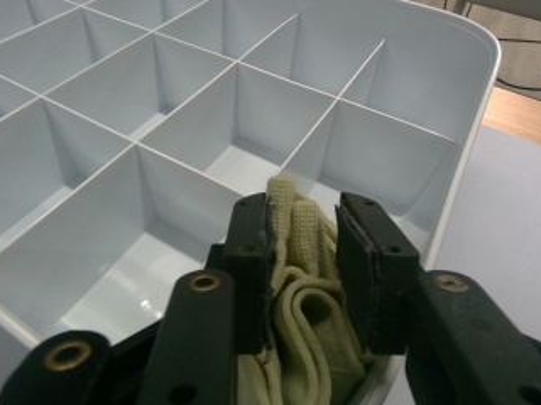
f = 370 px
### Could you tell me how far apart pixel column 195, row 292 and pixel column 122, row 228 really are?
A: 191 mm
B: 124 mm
B

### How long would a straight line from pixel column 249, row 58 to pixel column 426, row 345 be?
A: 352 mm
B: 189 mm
B

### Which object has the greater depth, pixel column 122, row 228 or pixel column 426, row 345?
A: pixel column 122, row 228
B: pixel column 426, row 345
A

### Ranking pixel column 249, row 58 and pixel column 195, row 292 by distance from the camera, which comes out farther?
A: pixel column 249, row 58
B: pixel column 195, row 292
A

